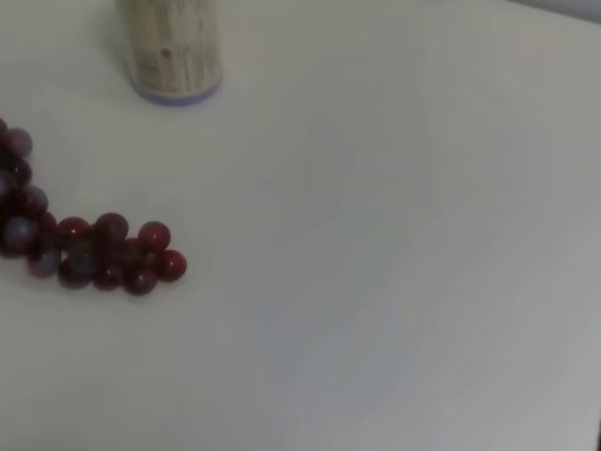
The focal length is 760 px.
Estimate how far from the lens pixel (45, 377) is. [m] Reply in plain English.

In camera coordinates, pixel (45, 377) has a depth of 0.381 m.

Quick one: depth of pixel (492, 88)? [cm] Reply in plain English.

From the lens, pixel (492, 88) is about 53.0 cm away.

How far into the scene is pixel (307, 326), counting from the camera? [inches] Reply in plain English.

The camera is separated from pixel (307, 326) by 16.1 in.

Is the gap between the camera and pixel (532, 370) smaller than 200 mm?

no

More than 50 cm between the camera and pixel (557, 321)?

no

